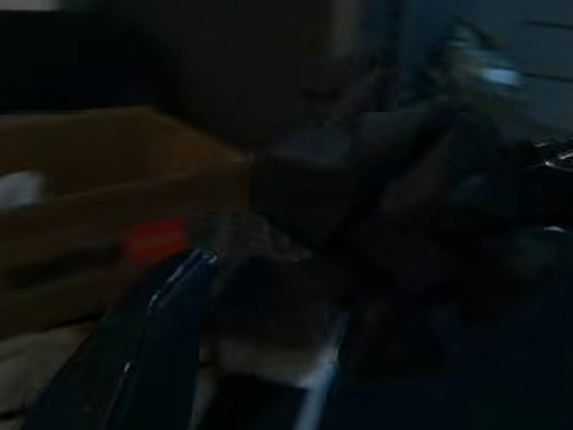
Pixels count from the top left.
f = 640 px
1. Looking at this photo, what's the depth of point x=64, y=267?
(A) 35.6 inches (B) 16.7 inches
(A) 35.6 inches
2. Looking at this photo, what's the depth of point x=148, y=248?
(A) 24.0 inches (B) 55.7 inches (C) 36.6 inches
(C) 36.6 inches
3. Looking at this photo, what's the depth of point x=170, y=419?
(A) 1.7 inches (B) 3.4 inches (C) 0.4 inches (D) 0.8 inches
(B) 3.4 inches
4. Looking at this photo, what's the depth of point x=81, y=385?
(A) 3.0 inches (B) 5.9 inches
(A) 3.0 inches
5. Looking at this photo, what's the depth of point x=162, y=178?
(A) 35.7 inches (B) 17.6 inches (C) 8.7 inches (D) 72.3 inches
(A) 35.7 inches
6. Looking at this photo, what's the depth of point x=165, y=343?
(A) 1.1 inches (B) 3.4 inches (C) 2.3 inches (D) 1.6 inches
(B) 3.4 inches
